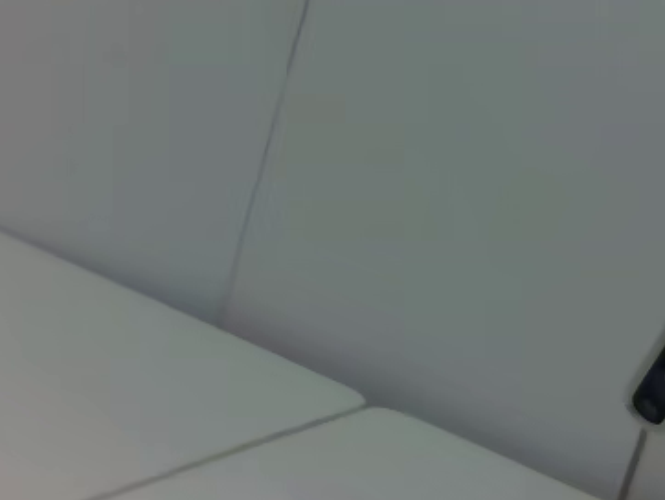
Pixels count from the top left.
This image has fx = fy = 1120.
farther from camera: the surface at (x=89, y=401) or the surface at (x=127, y=295)?
(1) the surface at (x=89, y=401) (2) the surface at (x=127, y=295)
2
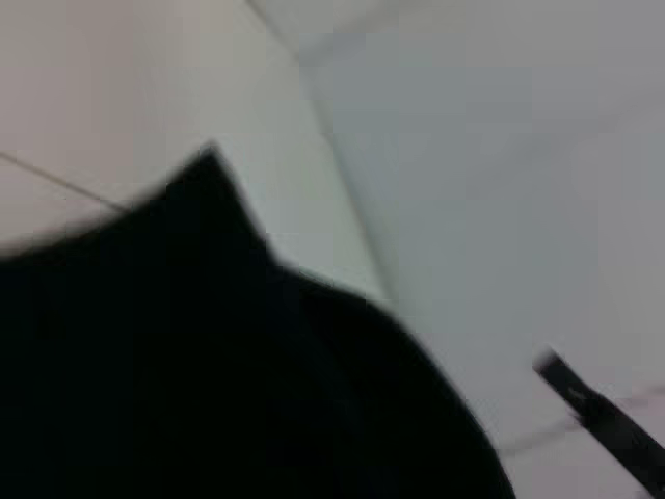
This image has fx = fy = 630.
farther from camera: the surface at (x=187, y=71) or the surface at (x=331, y=32)?
(1) the surface at (x=187, y=71) (2) the surface at (x=331, y=32)
2
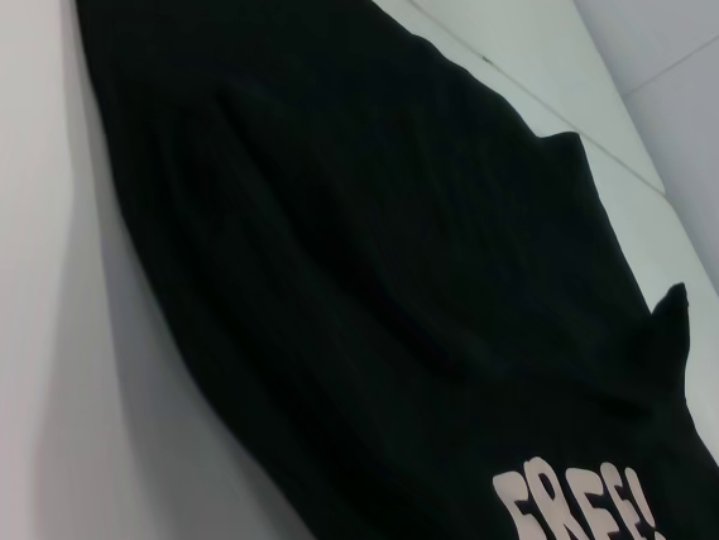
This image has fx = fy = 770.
farther from camera: the surface at (x=325, y=536) or the surface at (x=576, y=273)?
(1) the surface at (x=576, y=273) (2) the surface at (x=325, y=536)
1
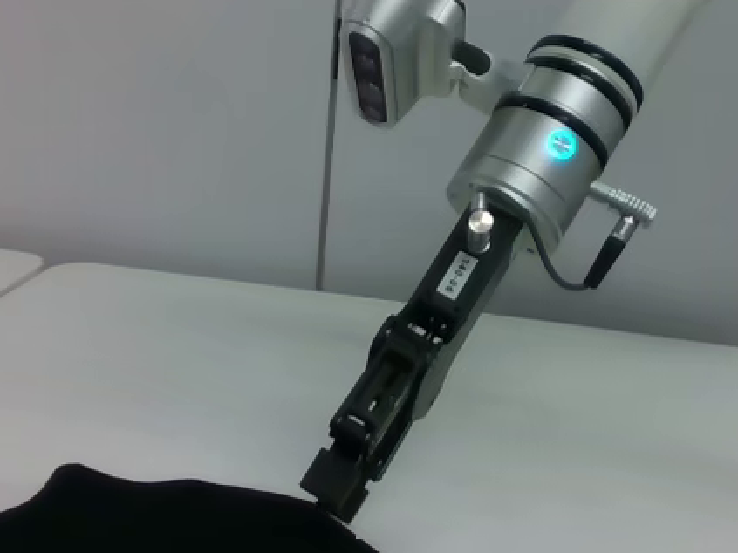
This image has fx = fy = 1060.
farther from camera: the surface at (x=295, y=121) or the surface at (x=208, y=515)?
(1) the surface at (x=208, y=515) (2) the surface at (x=295, y=121)
2
